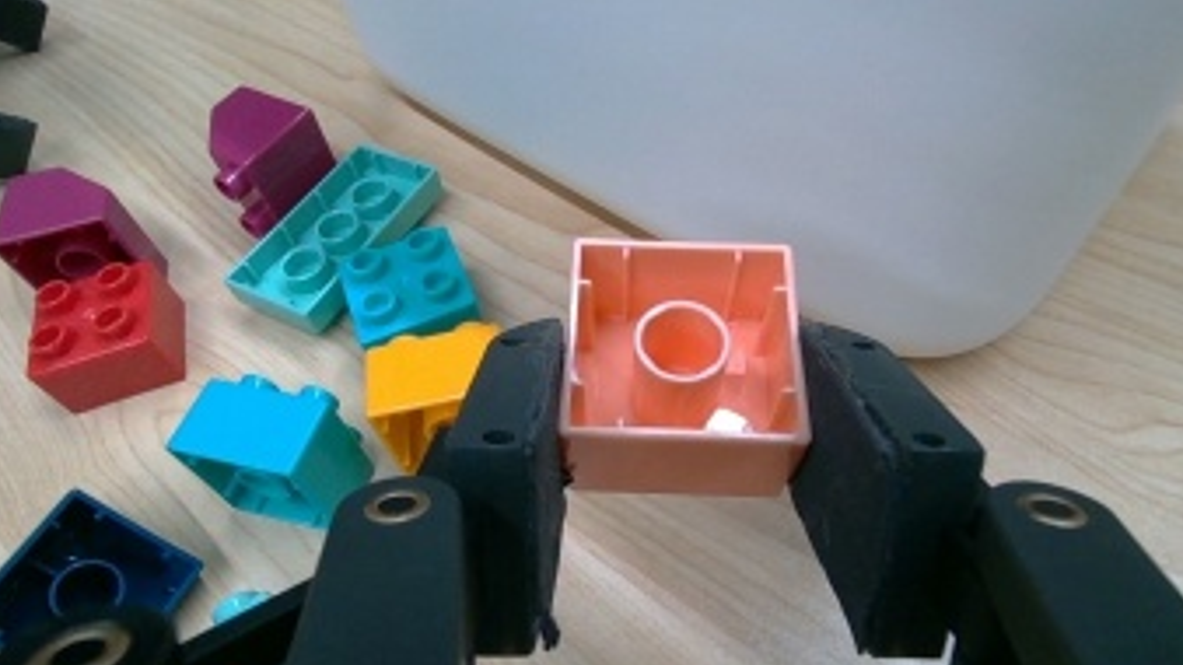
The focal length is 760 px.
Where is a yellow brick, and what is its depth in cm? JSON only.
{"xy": [421, 383], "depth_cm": 16.7}
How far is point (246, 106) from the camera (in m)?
0.23
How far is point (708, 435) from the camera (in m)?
0.09
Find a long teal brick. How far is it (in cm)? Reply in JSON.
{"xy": [334, 229], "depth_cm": 23.2}
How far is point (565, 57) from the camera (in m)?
0.18
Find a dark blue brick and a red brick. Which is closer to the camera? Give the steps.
Dark blue brick: pixel (75, 568), depth: about 15.8 cm
Red brick: pixel (103, 330), depth: about 19.6 cm
Comparison: 15.8 < 19.6
Answer: dark blue brick
